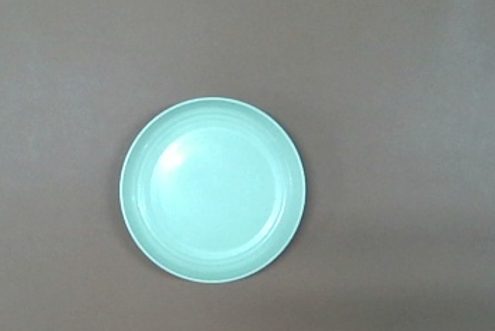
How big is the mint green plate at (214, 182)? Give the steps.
True span ≈ 19.9 cm
Opposite edges: (212, 97), (212, 282)
Span in pixels = 282 - 97 = 185 px
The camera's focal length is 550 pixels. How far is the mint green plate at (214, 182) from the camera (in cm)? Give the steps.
Depth = focal length × true span / span in pixels = 550 × 19.9 / 185 = 59.2 cm
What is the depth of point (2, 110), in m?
0.61
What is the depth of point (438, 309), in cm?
62.0
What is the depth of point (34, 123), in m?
0.61
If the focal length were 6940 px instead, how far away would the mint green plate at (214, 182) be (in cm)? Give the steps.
Depth = focal length × true span / span in pixels = 6940 × 19.9 / 185 = 746.5 cm
